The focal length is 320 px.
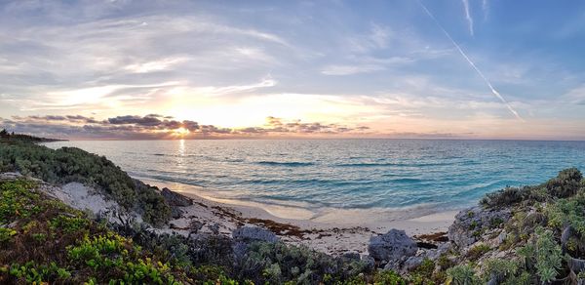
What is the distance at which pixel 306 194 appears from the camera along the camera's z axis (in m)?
37.2

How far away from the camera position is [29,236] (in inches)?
238

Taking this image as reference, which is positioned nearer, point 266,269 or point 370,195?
point 266,269

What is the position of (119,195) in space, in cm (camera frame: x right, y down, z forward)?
(-909, 279, 1691)

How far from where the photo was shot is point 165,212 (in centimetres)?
2023

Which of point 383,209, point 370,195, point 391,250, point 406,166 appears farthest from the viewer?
point 406,166

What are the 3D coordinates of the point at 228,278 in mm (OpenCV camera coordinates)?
(-1454, 3097, 7332)

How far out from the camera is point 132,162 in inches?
2913

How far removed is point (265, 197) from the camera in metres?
36.3

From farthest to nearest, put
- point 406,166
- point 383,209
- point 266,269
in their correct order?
point 406,166 → point 383,209 → point 266,269

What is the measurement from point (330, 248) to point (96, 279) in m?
15.2

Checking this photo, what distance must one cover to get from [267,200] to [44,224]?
2869 centimetres

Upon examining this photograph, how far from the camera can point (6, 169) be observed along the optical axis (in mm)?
13297

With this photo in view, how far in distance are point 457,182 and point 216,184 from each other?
112 ft

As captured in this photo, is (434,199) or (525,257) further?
(434,199)

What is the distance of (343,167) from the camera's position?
64.0 meters

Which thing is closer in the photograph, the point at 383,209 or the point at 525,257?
the point at 525,257

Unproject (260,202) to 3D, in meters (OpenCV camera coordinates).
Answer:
(-3.36, 6.35, 34.12)

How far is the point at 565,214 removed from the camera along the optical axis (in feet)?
22.8

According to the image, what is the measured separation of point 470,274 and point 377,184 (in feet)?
123

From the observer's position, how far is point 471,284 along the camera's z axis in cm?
600

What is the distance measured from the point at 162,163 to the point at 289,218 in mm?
53212

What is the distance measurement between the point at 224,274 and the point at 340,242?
13388mm
